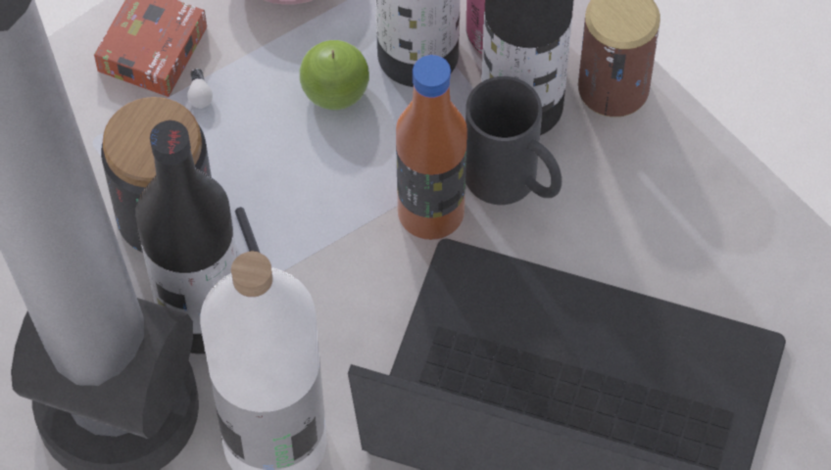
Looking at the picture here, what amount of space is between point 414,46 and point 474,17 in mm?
69

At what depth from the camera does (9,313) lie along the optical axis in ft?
6.772

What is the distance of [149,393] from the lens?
1.875m

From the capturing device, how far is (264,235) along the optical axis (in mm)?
2100

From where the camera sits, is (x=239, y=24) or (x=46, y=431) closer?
(x=46, y=431)

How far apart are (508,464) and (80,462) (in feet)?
1.174

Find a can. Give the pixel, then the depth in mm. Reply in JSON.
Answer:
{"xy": [617, 55], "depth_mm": 2064}

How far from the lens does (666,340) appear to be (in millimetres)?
2036

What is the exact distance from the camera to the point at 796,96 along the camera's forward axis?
3062 mm

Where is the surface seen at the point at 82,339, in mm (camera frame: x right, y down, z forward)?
(-252, 79, 1790)

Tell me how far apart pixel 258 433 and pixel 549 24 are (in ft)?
1.393

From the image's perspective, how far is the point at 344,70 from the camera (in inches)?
83.36

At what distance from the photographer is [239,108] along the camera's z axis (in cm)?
216.4

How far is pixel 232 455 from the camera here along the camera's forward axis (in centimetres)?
195.9

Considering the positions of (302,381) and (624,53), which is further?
(624,53)

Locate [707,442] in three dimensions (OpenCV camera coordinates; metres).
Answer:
(0.245, 0.174, 1.989)

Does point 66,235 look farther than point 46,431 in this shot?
No

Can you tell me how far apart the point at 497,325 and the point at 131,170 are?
0.342 m

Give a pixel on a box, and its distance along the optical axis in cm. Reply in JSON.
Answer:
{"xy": [151, 43], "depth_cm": 216.3}
